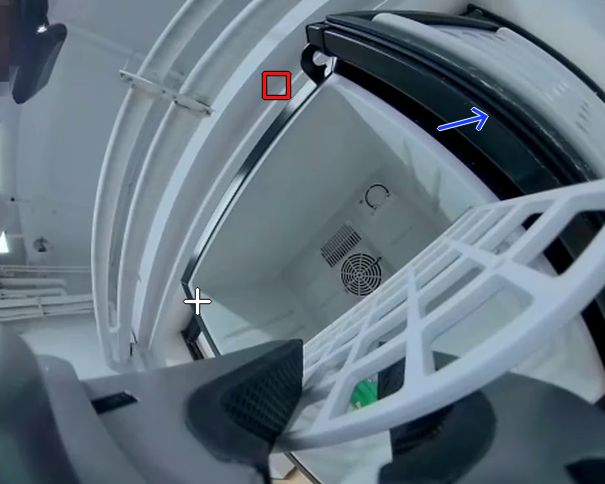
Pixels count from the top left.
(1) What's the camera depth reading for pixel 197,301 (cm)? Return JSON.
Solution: {"result_cm": 31.6}
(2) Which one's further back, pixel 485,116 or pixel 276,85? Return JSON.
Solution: {"result": "pixel 276,85"}
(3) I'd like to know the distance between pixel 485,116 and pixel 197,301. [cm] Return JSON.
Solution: {"result_cm": 40.7}
